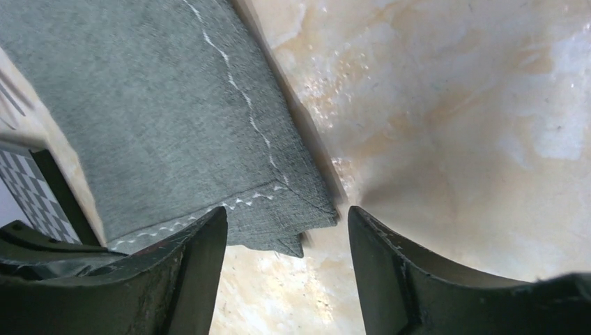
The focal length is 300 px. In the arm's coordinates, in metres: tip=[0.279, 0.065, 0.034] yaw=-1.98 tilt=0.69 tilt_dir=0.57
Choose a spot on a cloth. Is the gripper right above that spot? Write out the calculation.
Cloth: pixel (146, 70)
Going straight down, the gripper lands at: (307, 194)
Offset right in the picture: about -0.131 m
Offset up in the picture: about 0.050 m
Picture right, in the arm's axes = (cos(yaw), sin(yaw)) = (cos(-1.98), sin(-1.98)) = (-0.398, -0.917)
Picture up, in the arm's axes = (-sin(yaw), cos(yaw)) = (0.917, -0.398)
Move = offset right * picture right + offset up * picture up = -0.131 * (-0.398, -0.917) + 0.050 * (0.917, -0.398) = (0.098, 0.100) m
Target = tip + move = (0.279, 0.065) + (0.098, 0.100) = (0.377, 0.165) m
Length of the move = sqrt(0.098^2 + 0.100^2) = 0.140 m
Lined up (within 0.02 m)? 0.140 >= 0.02, so no
